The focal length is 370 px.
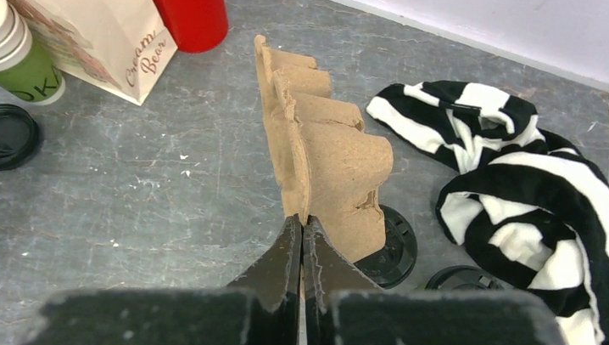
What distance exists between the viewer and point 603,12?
52.4cm

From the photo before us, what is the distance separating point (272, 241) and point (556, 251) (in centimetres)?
34.4

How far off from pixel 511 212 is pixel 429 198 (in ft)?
0.341

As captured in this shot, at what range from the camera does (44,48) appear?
19.67 inches

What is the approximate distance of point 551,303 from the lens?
424 mm

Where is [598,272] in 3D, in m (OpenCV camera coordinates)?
(0.331, 0.112, 0.404)

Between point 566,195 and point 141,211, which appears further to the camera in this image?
point 141,211

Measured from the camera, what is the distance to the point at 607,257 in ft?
1.383

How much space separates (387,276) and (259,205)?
0.680 feet

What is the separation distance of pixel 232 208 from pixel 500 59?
49.9 cm

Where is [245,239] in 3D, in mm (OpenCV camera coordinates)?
(-77, 88, 480)

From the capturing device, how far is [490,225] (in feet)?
1.545

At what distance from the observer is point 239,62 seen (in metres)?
0.576

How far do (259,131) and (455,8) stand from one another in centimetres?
37.8

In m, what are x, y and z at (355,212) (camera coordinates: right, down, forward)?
(0.024, 0.019, 0.170)

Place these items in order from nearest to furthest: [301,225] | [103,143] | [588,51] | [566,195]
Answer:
[301,225] → [566,195] → [103,143] → [588,51]

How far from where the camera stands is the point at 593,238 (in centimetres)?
40.0

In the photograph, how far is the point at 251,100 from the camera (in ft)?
1.815

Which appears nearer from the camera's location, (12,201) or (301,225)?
(301,225)

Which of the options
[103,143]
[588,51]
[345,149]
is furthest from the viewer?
[588,51]

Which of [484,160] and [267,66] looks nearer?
[267,66]

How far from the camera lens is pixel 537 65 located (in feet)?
2.008

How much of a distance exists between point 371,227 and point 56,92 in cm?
54.4
